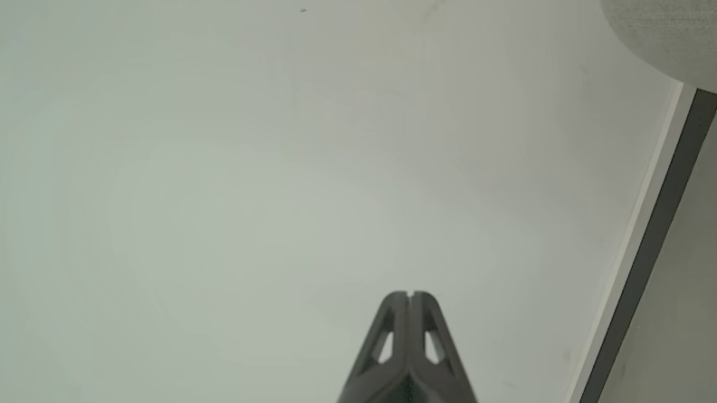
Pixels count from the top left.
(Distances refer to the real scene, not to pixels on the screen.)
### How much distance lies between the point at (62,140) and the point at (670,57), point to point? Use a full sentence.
In the real scene, the point at (62,140) and the point at (670,57) are separated by 72.7cm, point to point.

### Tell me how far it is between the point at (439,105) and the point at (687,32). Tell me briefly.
Straight-line distance, the point at (439,105) to the point at (687,32): 38.2cm.

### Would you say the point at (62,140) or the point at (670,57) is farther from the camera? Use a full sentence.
From the camera's viewpoint, the farther of the point at (62,140) and the point at (670,57) is the point at (62,140).

